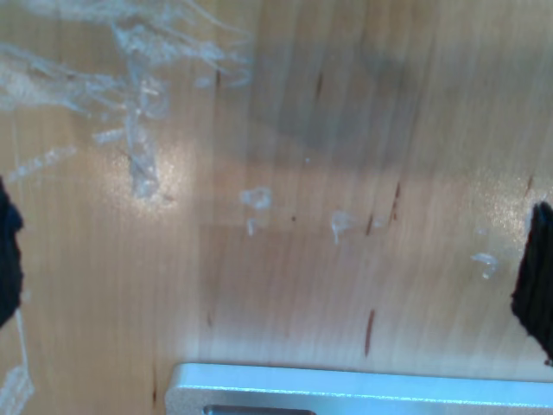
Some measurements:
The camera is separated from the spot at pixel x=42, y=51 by 10.0 centimeters.
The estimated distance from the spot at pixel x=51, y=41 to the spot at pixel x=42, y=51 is 0.3 centimeters.
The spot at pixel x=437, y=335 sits 13.5 centimeters from the camera.
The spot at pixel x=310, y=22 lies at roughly 9.6 centimeters from the camera.
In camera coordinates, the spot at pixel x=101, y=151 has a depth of 11.0 centimeters.
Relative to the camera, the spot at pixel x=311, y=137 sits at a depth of 10.8 centimeters.
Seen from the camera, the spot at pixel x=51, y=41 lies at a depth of 9.9 centimeters.
